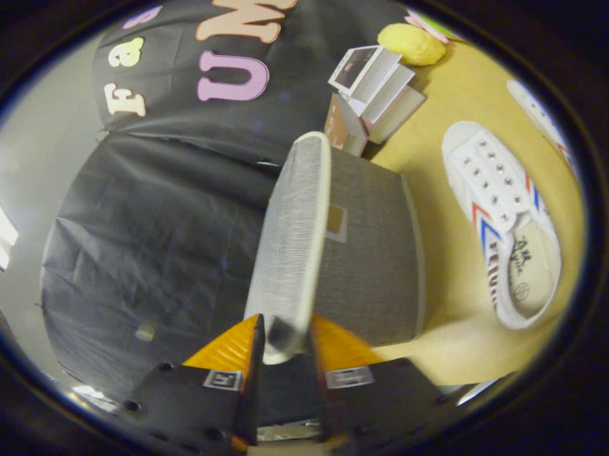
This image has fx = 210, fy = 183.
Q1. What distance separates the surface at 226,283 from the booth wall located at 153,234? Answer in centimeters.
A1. roughly 46.5 centimeters

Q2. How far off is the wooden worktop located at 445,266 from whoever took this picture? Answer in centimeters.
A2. roughly 20.8 centimeters

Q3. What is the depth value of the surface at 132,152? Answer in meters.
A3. roughly 0.935 meters

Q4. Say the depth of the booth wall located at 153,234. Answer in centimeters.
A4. roughly 82.6 centimeters

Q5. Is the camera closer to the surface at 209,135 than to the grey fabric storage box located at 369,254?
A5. no

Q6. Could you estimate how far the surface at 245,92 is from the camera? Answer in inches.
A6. roughly 28.5 inches

